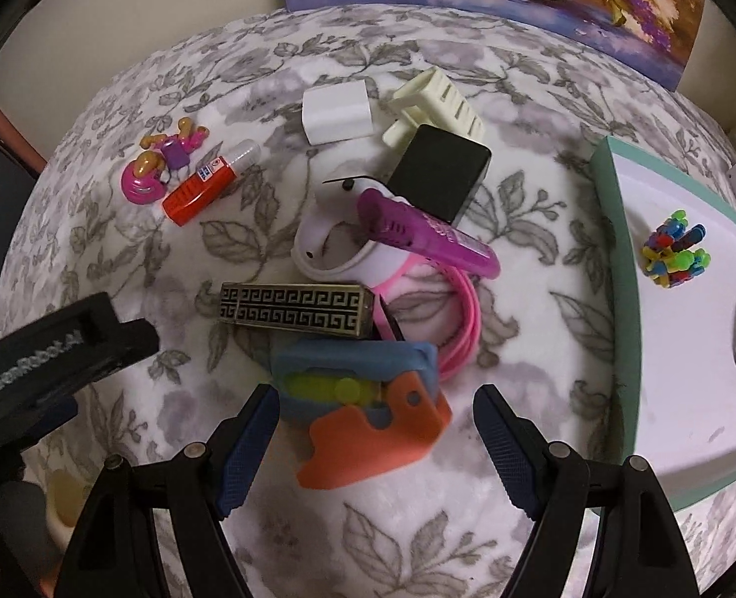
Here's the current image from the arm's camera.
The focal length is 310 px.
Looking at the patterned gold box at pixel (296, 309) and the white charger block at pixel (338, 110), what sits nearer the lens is the patterned gold box.
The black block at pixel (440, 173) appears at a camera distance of 5.3 in.
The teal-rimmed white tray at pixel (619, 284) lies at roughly 4.9 in from the camera.
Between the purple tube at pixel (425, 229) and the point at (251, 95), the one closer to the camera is the purple tube at pixel (425, 229).
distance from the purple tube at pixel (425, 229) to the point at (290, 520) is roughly 5.8 in
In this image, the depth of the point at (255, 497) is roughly 4.9 in.
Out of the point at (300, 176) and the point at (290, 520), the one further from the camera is the point at (300, 176).
